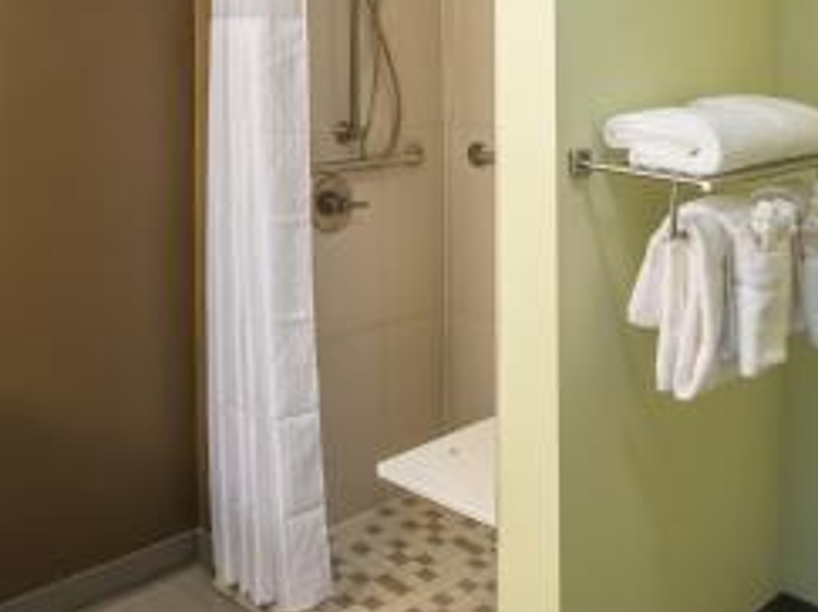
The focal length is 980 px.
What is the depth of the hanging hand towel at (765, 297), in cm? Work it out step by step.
Edges: (758, 198), (773, 368)
True size ≈ 28.5 cm
Size in pixels = √((773 - 758)² + (368 - 198)²) = 171 px
Depth = focal length × true size / size in pixels = 980 × 28.5 / 171 = 163.3 cm
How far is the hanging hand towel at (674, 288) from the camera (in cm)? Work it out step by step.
Edges: (680, 204), (689, 401)
True size ≈ 32.7 cm
Size in pixels = √((689 - 680)² + (401 - 204)²) = 197 px
Depth = focal length × true size / size in pixels = 980 × 32.7 / 197 = 162.7 cm
